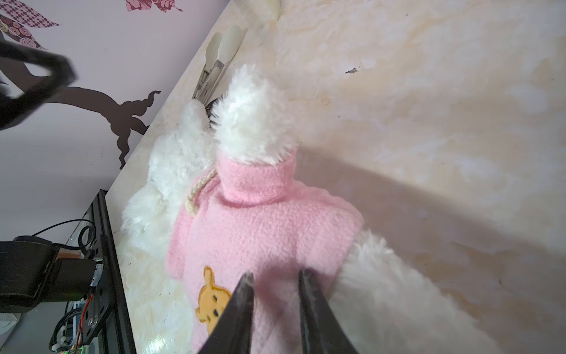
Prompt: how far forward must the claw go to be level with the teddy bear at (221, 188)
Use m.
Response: The teddy bear at (221, 188): 0.044 m.

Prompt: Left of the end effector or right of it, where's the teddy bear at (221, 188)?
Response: Left.

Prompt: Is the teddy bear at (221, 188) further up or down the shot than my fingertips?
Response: In the shot, the teddy bear at (221, 188) appears further up.

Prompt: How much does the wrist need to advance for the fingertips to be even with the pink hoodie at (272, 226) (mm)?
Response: It's 14 mm.

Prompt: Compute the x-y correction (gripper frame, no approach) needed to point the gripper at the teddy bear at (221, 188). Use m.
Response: The gripper should go 0.032 m left and 0.021 m up.

